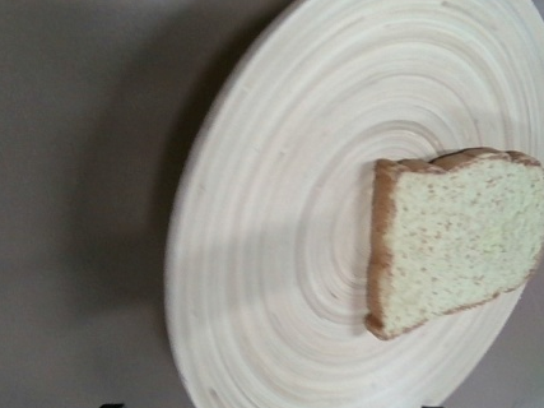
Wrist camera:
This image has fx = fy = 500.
- Which is at less depth: the spot at pixel <359, 68> or the spot at pixel <423, 269>?
- The spot at pixel <359, 68>
- Give me the depth of the spot at pixel <469, 404>. Answer in inches. No need to be exact.
- 19 in
- Estimate how far from the lens the spot at pixel <330, 174> is. Answer in inches. No need to be exact.
- 11 in
- What's the depth to the spot at pixel <506, 17> in inches? No need to be exact.
- 11 in
- Range to the spot at pixel <55, 407> in inches? No need to be exact.
- 9 in
- Along the viewing direction, how far away is the spot at pixel <177, 80> in inches? No need to be exact.
- 9 in
- how far is it the spot at pixel <55, 407> to the spot at pixel <177, 80>
Answer in inches. No need to be exact.
- 7 in
